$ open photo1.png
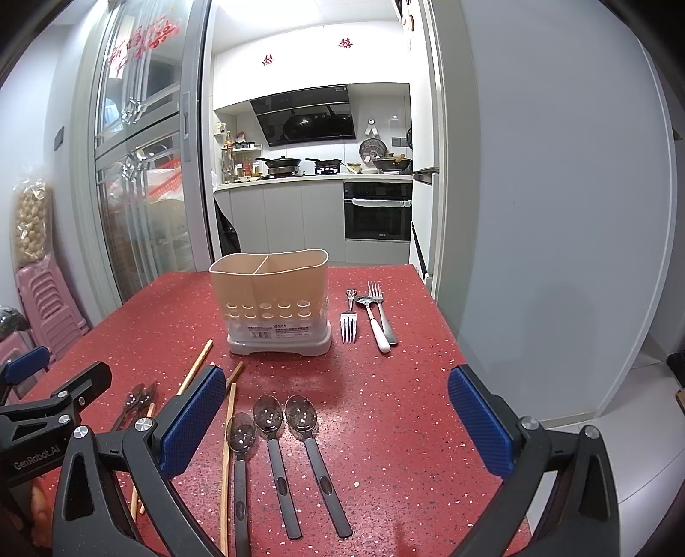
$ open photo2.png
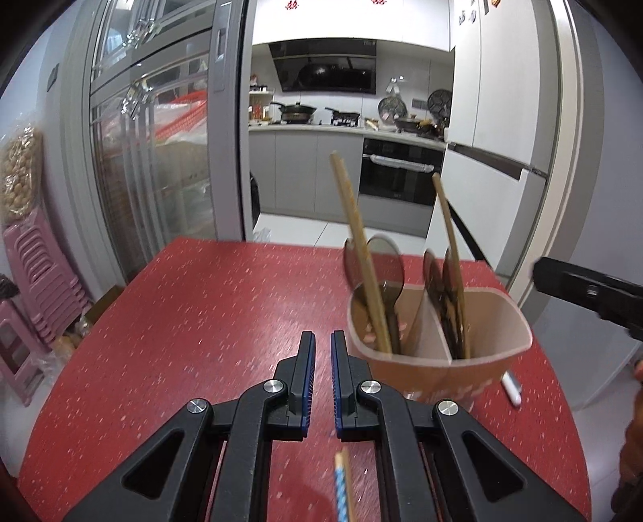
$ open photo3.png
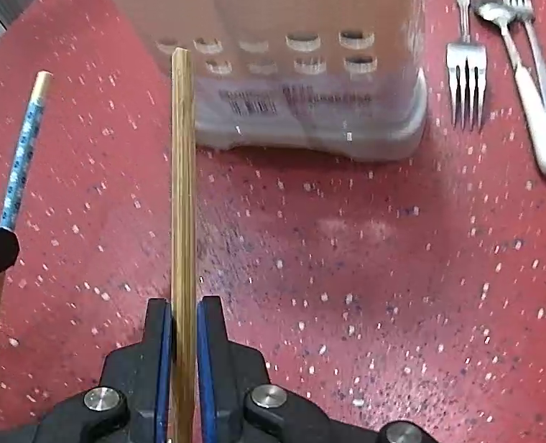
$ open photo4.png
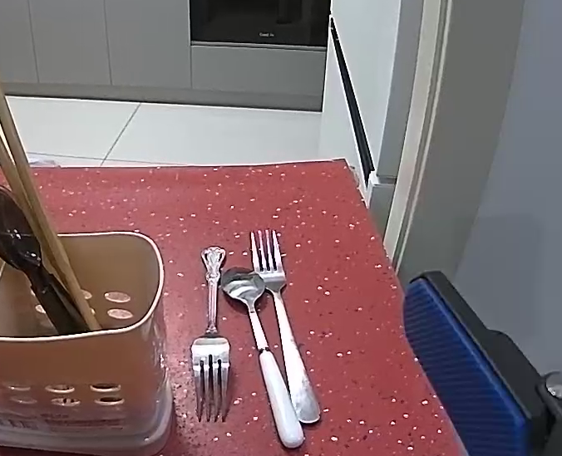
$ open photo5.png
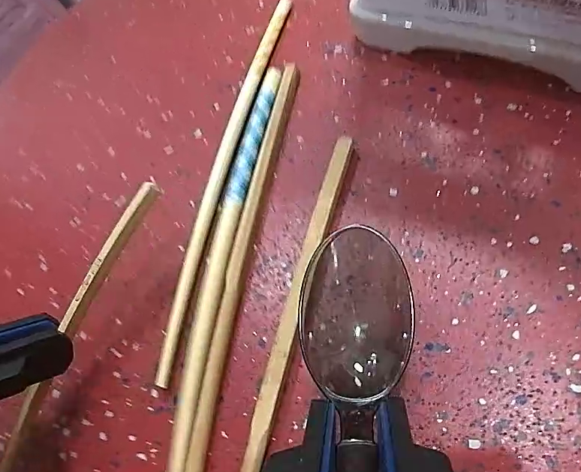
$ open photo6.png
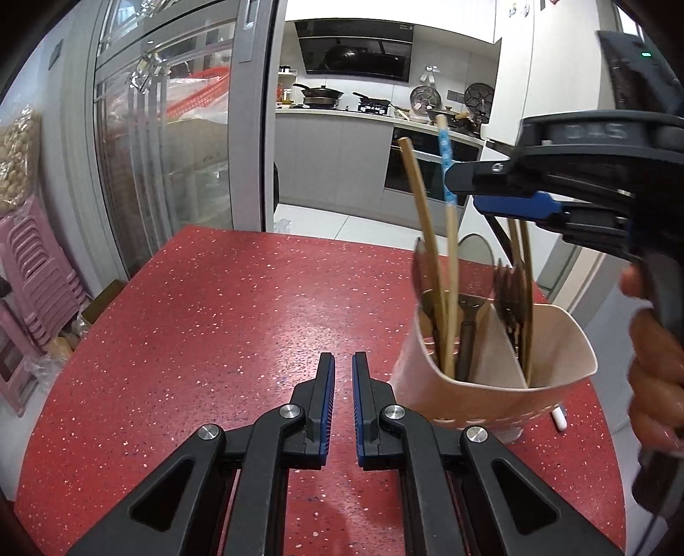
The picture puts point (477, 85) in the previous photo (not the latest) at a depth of 7.5 inches.
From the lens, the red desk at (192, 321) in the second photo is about 12.8 inches away.
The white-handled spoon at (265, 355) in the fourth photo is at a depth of 14.7 inches.
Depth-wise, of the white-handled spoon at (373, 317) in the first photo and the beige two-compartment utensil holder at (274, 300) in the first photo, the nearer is the beige two-compartment utensil holder.
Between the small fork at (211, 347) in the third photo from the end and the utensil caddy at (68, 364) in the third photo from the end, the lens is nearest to the utensil caddy.
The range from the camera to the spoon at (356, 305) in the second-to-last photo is 5.0 inches.
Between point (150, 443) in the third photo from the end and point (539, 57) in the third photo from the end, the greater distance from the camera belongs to point (539, 57) in the third photo from the end.
